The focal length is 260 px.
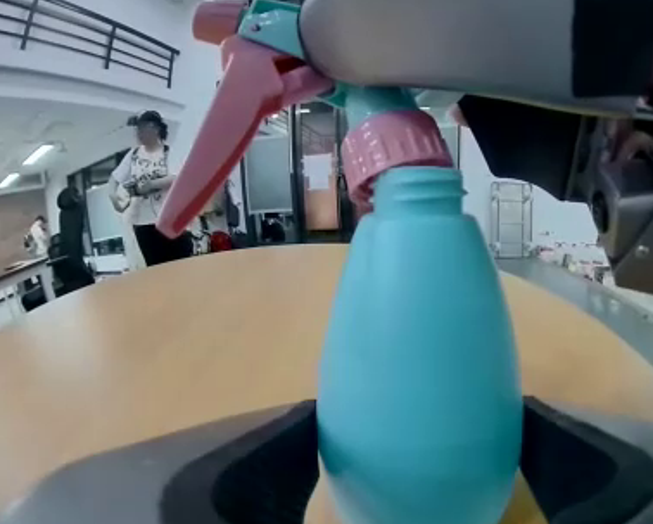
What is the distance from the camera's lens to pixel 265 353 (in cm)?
23.0

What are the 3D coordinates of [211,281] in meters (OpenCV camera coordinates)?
(-0.205, 0.032, 0.475)

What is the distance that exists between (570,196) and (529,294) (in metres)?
0.253

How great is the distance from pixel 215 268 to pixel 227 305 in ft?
0.801

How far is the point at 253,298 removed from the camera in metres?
0.378

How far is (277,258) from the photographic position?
0.631m

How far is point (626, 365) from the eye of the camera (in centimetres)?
10.5

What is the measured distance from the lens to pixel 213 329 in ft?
0.944

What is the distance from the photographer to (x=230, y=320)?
307mm

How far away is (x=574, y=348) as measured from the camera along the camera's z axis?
147 mm

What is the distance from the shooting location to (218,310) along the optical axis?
13.37 inches

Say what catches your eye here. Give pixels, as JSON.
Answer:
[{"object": "teal spray bottle", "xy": [420, 372]}, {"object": "pink collar", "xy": [398, 151]}]

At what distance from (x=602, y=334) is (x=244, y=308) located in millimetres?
407

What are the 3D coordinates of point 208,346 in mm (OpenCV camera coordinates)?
(-117, 79, 252)
